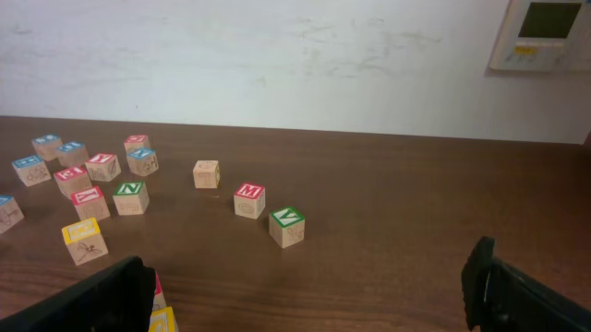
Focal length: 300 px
The actual distance between pixel (198, 98) and pixel (522, 111) is close to sixty-five centimetres.
The camera is separated from pixel (107, 286) by seven centimetres.
Relative to the camera, pixel (198, 98) sits at a depth of sixty-one centimetres.
The camera sees pixel (172, 241) at a depth of thirty-four centimetres.
The vector from pixel (40, 177) to pixel (48, 195) has a length of four centimetres.
Pixel (340, 79) sits fifty-eight centimetres from the camera.
